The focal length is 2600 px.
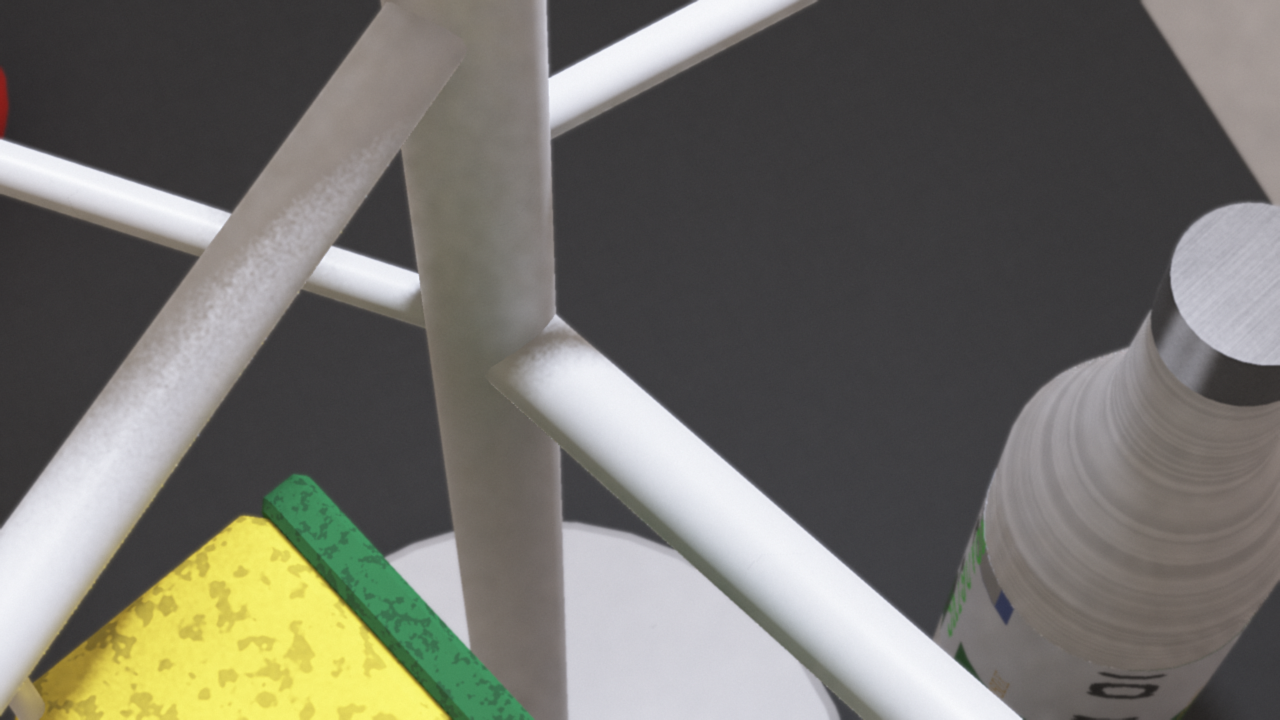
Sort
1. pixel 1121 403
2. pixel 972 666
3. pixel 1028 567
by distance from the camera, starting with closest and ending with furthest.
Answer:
pixel 1121 403, pixel 1028 567, pixel 972 666

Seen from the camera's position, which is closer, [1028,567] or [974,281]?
[1028,567]

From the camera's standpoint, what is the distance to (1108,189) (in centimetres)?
70.0

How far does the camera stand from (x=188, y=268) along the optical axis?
2.250ft

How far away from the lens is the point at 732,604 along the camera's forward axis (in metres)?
0.64

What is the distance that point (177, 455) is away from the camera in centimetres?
25.2

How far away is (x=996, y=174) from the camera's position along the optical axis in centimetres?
70.1

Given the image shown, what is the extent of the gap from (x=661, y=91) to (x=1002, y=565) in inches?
9.00

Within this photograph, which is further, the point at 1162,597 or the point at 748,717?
the point at 748,717

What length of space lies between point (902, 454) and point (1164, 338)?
231mm

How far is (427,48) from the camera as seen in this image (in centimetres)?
27.1

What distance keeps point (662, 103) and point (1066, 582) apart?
0.811 ft

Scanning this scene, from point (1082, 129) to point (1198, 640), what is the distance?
0.755ft

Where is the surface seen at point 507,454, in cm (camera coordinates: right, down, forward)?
(-1.9, 1.4, 37.8)

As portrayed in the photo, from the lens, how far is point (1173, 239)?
0.69 meters

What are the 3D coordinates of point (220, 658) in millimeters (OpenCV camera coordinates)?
(-43, 30, 265)

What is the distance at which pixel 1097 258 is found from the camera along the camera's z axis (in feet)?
2.27
